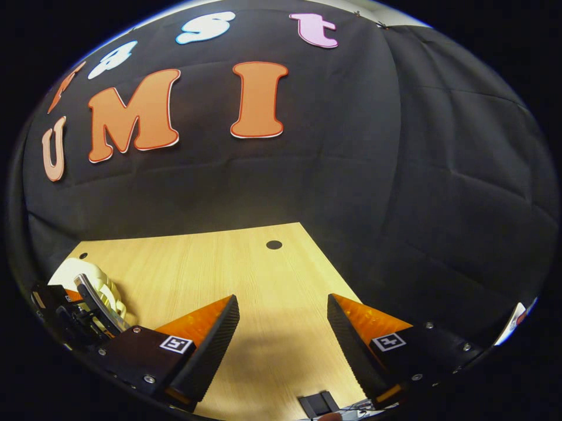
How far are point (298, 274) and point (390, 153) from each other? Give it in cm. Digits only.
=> 55.9
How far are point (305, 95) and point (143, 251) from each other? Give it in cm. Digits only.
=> 82.8
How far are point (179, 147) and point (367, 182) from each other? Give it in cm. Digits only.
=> 67.8
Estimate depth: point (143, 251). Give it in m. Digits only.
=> 0.530
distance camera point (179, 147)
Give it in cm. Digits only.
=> 48.4
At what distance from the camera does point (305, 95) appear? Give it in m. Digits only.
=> 0.508
